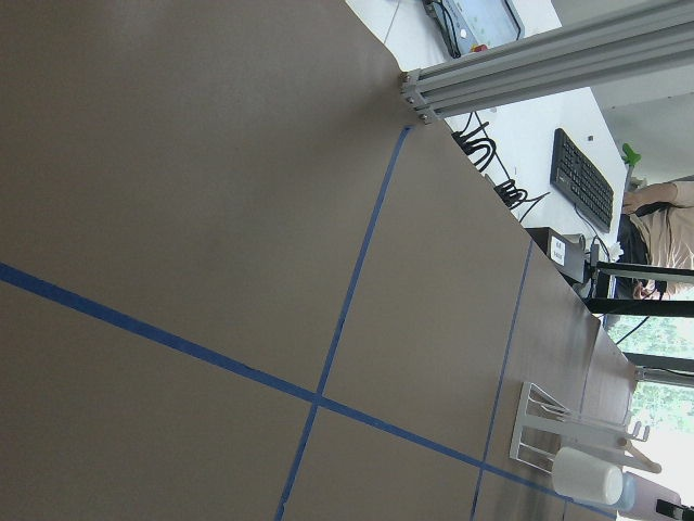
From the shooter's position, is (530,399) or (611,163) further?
(611,163)

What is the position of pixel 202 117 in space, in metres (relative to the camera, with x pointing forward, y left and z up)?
(0.421, 0.121, 0.121)

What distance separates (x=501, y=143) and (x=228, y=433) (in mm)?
824

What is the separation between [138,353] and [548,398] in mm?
813

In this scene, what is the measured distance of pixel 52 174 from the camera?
0.338 m

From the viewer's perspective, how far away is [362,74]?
1.864 feet

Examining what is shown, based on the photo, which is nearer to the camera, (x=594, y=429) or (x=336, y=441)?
(x=336, y=441)

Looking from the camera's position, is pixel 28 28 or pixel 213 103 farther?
pixel 213 103

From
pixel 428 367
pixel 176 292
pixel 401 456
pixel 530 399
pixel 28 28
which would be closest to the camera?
pixel 28 28

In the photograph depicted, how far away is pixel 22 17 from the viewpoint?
324mm

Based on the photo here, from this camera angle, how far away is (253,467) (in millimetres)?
460

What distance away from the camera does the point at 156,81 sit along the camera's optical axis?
39.1cm

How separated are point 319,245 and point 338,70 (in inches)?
7.52

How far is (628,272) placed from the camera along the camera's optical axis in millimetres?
1087

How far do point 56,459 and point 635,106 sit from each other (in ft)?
8.258

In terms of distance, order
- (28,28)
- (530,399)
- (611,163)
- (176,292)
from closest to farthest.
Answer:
1. (28,28)
2. (176,292)
3. (530,399)
4. (611,163)

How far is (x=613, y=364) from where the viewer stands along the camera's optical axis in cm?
127.2

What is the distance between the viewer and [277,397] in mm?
480

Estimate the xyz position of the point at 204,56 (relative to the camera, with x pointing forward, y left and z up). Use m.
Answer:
(0.421, 0.120, 0.173)

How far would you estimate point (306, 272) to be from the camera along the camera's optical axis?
0.506 metres

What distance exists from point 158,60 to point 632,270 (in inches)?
40.76

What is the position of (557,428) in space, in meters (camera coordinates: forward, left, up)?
(0.813, -0.339, -0.266)

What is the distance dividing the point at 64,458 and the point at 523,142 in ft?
3.413
